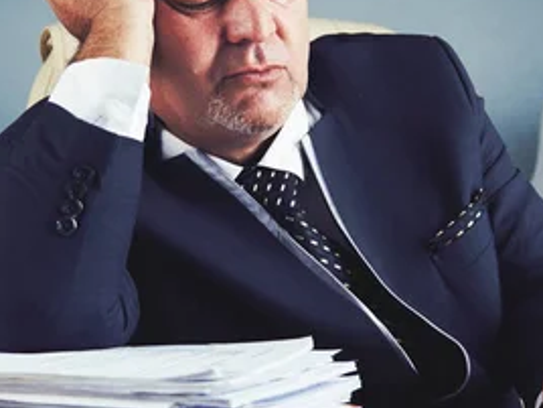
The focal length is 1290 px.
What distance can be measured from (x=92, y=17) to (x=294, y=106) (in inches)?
10.8

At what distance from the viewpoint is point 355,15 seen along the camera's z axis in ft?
10.8

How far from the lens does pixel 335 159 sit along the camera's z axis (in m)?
1.52

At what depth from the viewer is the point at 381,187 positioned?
4.98 ft

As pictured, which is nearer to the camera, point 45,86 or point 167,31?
point 167,31

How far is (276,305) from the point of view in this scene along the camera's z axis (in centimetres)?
138

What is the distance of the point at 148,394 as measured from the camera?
844mm

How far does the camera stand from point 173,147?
1444mm

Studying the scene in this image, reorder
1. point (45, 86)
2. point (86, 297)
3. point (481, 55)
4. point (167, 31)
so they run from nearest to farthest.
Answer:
point (86, 297)
point (167, 31)
point (45, 86)
point (481, 55)

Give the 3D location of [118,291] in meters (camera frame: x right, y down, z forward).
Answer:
(-0.15, 0.09, 1.28)

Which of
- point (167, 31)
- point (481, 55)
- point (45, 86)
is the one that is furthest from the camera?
point (481, 55)

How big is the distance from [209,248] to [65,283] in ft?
0.81

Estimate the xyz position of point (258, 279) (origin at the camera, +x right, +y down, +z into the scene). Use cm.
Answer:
(-1, 8, 138)

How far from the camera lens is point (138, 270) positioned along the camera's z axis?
4.79 ft

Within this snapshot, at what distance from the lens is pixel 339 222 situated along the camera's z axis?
1.46 m

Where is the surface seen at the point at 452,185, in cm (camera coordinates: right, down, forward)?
(21, -2, 152)

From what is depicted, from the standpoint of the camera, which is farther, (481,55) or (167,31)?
(481,55)

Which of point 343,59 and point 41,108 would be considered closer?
point 41,108

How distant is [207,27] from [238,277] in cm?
28

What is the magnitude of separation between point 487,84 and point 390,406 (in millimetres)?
1950

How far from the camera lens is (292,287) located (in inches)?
54.3

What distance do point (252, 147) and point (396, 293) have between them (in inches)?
9.5

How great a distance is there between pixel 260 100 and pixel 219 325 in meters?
0.26
